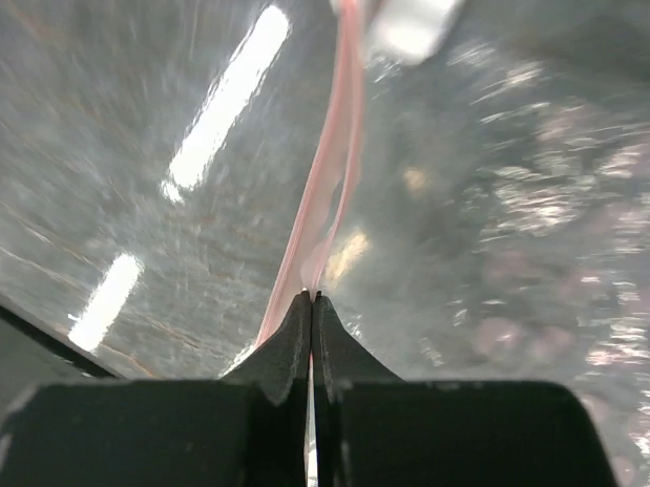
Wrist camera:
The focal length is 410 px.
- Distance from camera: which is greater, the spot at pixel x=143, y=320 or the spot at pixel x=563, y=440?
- The spot at pixel x=143, y=320 is more distant.
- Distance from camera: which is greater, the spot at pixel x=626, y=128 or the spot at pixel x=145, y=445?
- The spot at pixel x=626, y=128 is more distant.
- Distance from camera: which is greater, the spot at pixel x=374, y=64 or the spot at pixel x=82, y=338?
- The spot at pixel x=82, y=338 is more distant.
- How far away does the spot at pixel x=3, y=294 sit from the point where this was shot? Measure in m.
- 0.287 meters or so.
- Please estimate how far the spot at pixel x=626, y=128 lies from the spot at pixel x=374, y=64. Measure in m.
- They're about 0.128 meters apart.
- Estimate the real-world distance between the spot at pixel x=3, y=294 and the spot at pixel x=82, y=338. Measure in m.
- About 0.063 meters, straight-line.
